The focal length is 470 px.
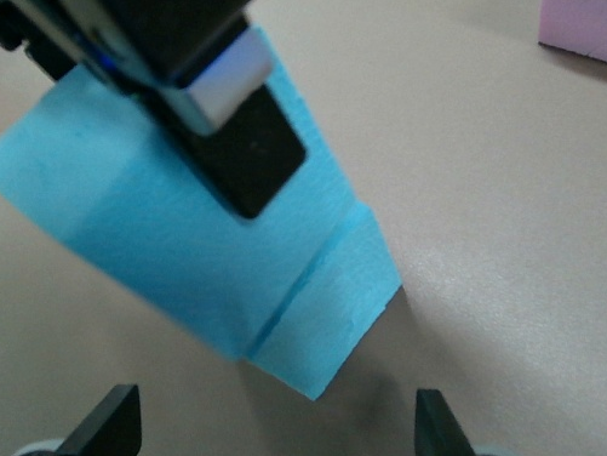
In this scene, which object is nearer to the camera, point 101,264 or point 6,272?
point 101,264

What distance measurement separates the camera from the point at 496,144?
0.713 ft

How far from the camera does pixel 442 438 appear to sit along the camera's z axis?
11.7 centimetres

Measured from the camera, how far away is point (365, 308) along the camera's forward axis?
7.12 inches

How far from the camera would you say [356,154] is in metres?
0.243

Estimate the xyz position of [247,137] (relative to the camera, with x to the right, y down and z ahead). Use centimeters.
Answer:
(-1.2, -2.0, 10.2)

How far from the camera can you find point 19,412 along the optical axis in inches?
9.10

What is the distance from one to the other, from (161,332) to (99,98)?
15.3cm

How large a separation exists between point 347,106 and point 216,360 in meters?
0.153

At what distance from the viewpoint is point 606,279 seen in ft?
0.561

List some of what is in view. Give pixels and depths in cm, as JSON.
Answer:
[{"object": "held block", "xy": [154, 207], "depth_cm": 10.2}]

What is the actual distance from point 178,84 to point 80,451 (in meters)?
0.093

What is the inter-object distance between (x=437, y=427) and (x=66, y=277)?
227 mm

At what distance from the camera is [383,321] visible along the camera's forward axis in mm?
192

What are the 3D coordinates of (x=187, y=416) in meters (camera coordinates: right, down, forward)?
(-0.050, 0.080, 0.201)

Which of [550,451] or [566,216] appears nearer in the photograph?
[550,451]

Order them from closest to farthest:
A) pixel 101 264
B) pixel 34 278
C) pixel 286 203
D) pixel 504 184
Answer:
pixel 101 264
pixel 286 203
pixel 504 184
pixel 34 278

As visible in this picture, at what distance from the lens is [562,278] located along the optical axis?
177 mm
